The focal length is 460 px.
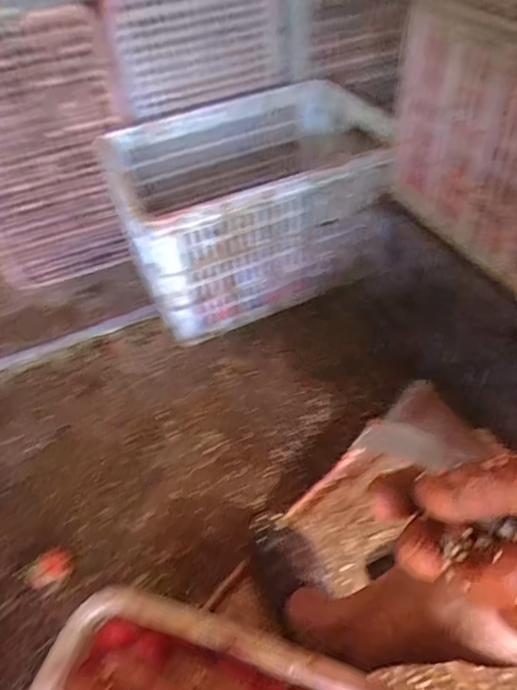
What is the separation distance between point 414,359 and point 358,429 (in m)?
0.15

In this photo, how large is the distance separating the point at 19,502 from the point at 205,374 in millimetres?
361

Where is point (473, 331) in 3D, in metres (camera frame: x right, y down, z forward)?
(0.295, -0.018, 0.626)

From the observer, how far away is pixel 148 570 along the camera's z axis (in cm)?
64.7

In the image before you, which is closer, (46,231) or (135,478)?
(135,478)

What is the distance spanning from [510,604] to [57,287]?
0.92 metres

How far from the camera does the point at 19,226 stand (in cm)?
89.0

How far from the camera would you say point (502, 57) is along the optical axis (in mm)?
430

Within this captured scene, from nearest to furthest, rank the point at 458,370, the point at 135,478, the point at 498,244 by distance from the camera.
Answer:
the point at 498,244, the point at 458,370, the point at 135,478

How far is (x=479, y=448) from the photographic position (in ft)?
2.21

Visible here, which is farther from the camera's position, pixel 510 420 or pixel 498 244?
pixel 510 420

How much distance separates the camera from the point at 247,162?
2.867 ft

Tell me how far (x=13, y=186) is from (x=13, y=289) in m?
0.20

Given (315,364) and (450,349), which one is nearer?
(450,349)

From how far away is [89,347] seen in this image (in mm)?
900

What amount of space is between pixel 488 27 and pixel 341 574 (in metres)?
0.66

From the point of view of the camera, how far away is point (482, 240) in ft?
1.86

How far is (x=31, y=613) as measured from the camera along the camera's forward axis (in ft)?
2.05

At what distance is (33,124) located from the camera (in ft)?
2.59

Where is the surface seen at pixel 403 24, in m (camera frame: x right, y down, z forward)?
(0.197, -0.436, 0.621)

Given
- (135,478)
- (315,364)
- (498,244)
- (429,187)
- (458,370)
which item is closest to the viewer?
(498,244)

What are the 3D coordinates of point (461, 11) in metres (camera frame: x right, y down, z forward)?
(0.207, -0.339, 0.464)

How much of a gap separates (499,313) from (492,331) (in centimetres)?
3.3
